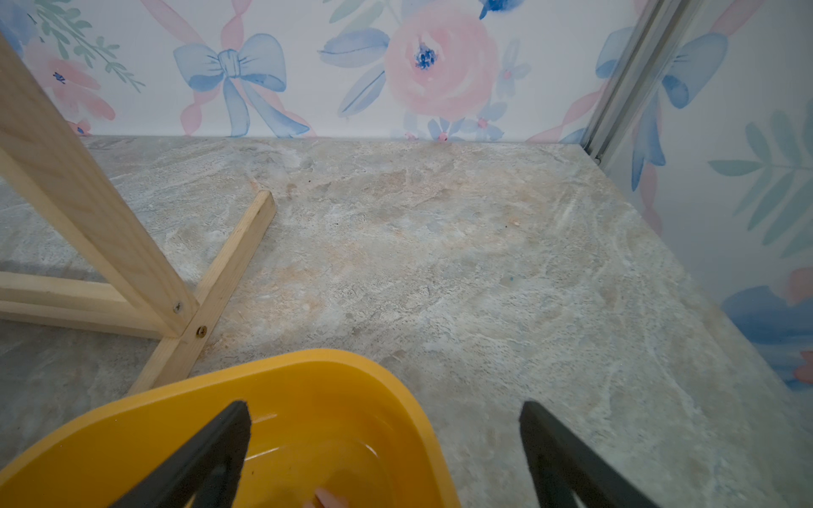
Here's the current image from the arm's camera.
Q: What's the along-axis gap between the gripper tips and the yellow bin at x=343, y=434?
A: 3.5 centimeters
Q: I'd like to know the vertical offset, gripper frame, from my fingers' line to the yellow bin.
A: down: 6.4 centimeters
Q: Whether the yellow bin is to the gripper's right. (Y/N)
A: N
